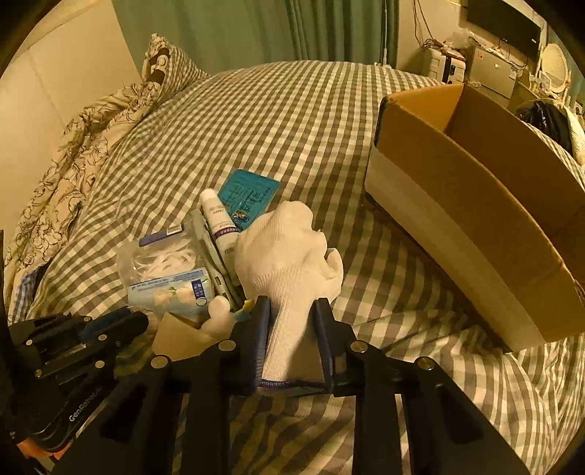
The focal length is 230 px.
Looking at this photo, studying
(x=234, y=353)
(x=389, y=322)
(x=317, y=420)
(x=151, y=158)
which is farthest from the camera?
(x=151, y=158)

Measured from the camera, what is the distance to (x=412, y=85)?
311 millimetres

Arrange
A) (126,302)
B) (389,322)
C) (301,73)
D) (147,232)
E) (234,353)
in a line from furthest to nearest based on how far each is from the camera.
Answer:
1. (301,73)
2. (147,232)
3. (126,302)
4. (389,322)
5. (234,353)

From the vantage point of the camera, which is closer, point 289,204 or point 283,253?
point 283,253

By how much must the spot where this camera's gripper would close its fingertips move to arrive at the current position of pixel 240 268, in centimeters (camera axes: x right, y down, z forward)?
(-3.5, -2.1, 1.9)

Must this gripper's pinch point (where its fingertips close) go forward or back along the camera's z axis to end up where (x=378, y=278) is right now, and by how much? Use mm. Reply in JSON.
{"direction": "forward", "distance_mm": 36}

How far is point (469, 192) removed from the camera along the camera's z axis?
9.5cm

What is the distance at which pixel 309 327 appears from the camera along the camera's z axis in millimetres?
106

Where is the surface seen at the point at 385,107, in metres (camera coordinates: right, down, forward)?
(0.060, -0.088, 0.116)

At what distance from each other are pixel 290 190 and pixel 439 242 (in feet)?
0.52

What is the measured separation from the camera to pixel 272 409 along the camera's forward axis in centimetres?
12.2

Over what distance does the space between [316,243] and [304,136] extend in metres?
0.20

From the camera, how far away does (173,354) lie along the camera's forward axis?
0.12 meters

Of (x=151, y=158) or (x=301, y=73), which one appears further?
(x=301, y=73)

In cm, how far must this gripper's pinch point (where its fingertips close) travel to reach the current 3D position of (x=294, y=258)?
2.9

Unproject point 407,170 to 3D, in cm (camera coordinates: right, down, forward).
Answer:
(7.7, -4.9, 13.0)

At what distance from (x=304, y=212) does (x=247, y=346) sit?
4.16 inches

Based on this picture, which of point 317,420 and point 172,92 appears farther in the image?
point 172,92

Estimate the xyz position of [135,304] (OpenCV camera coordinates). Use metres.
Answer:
(-0.130, 0.050, 0.151)

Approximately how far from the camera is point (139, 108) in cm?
33.0

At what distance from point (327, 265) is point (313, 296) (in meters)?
0.03

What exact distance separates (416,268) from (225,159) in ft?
0.85

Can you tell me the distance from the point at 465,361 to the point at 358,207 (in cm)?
16.5

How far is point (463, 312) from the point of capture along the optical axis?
0.14 metres

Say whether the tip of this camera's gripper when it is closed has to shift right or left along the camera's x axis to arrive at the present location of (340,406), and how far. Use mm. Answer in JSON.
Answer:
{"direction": "right", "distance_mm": 29}

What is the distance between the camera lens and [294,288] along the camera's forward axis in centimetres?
11.6

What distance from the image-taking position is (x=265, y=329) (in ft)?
0.31
